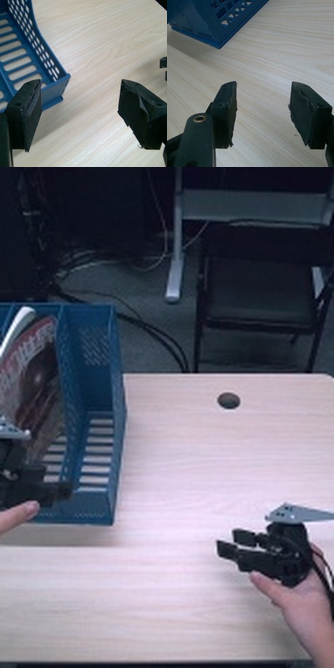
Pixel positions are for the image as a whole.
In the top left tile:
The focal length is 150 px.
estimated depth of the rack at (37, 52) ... 30.3 cm
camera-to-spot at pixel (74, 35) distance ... 38.7 cm
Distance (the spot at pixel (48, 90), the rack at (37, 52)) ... 12.0 cm
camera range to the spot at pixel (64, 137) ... 27.7 cm
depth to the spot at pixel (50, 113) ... 28.8 cm
